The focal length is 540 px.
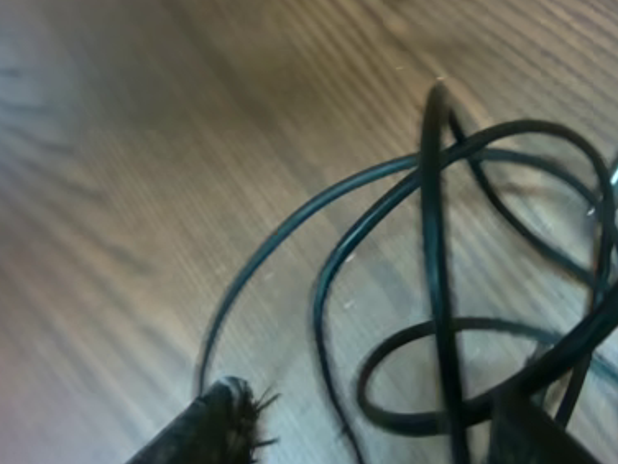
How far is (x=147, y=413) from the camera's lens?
256 mm

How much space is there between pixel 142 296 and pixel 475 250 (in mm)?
157

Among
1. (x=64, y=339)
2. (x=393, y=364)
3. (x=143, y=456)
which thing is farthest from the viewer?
(x=64, y=339)

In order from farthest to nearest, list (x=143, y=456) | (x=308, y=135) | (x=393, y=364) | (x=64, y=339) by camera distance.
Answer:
1. (x=64, y=339)
2. (x=308, y=135)
3. (x=393, y=364)
4. (x=143, y=456)

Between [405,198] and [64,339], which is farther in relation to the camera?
[64,339]

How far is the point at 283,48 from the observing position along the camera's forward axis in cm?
25.7

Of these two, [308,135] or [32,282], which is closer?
[308,135]

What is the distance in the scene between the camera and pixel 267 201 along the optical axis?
0.817 feet

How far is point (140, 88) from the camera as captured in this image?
0.929 feet

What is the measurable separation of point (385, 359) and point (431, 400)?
0.080 feet

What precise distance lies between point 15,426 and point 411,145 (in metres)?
0.233

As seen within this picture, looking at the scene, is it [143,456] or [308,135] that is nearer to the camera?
[143,456]

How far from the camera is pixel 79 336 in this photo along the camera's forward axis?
27.5 centimetres

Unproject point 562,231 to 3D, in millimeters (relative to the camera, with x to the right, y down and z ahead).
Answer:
(101, 0, 201)

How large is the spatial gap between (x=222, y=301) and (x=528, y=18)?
18.4 cm

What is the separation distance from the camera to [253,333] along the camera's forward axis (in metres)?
0.242

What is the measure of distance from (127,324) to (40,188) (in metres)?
0.091

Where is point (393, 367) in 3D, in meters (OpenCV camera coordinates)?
(0.035, 0.055, 0.218)

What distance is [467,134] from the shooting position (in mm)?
219

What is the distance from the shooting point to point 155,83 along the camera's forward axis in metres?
0.280

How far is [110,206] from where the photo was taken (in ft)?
0.916

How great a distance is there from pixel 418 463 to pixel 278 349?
0.074 meters

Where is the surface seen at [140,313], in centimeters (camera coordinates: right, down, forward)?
(-7.8, 3.8, 26.4)
